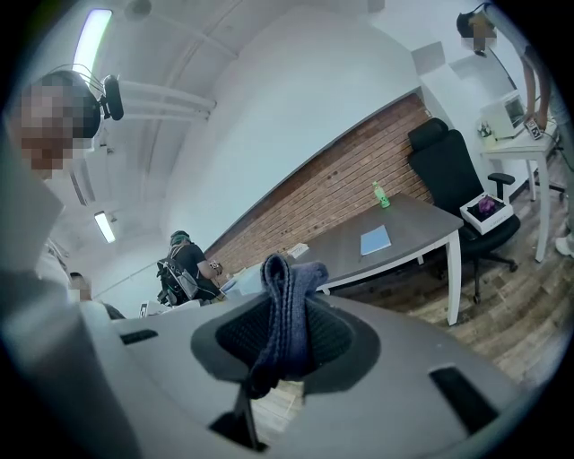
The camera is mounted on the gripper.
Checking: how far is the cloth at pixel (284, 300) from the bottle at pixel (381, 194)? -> 108.1 cm.
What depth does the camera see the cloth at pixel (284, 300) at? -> 9.0 cm.
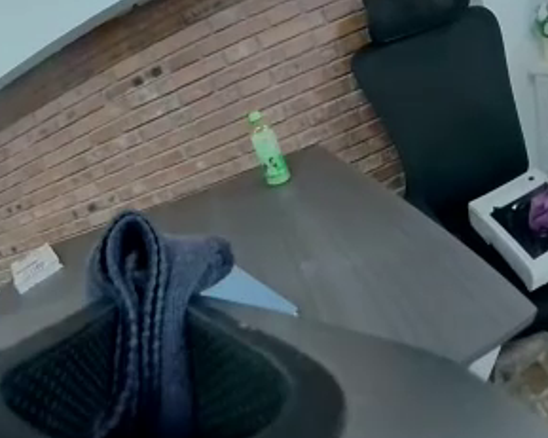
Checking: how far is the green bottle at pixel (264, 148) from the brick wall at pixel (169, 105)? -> 35.3 cm.
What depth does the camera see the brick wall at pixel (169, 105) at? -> 82.2 cm.
